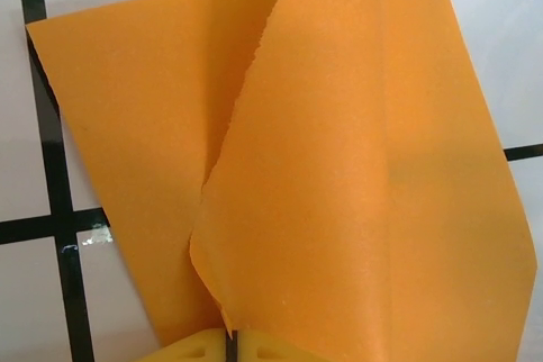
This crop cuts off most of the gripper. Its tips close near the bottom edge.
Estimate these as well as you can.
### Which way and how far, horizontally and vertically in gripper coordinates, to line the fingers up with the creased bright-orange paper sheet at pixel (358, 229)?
To center the creased bright-orange paper sheet at pixel (358, 229) on the tool axis, the gripper moves 1.0 inches right and 1.0 inches up.

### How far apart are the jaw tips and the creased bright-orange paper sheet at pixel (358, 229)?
The creased bright-orange paper sheet at pixel (358, 229) is located 1.4 inches from the end effector's fingertips.

